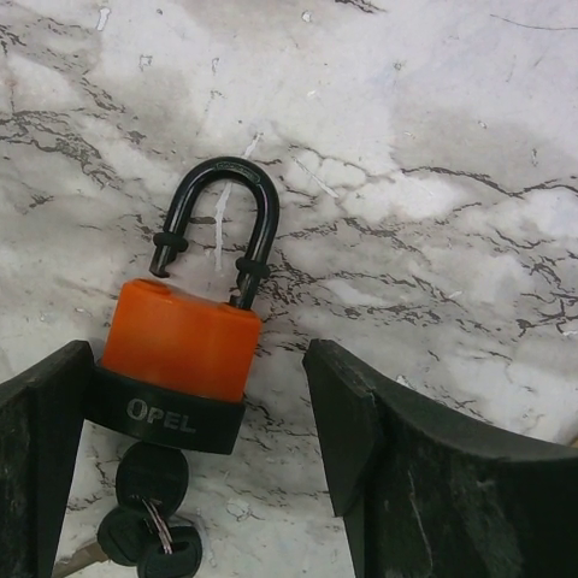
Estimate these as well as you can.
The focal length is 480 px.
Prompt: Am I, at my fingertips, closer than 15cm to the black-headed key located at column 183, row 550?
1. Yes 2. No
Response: 1

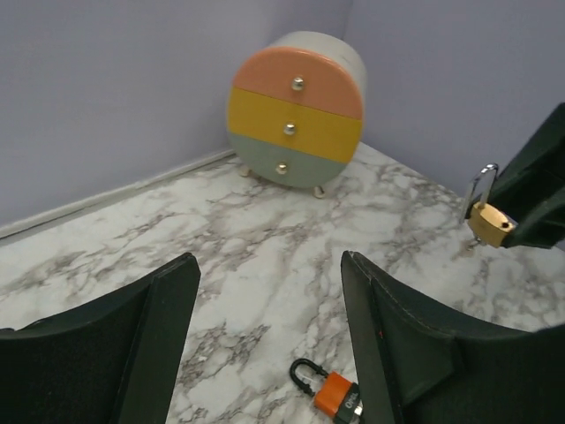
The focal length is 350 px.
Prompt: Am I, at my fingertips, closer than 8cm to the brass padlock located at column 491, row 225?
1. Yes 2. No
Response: 2

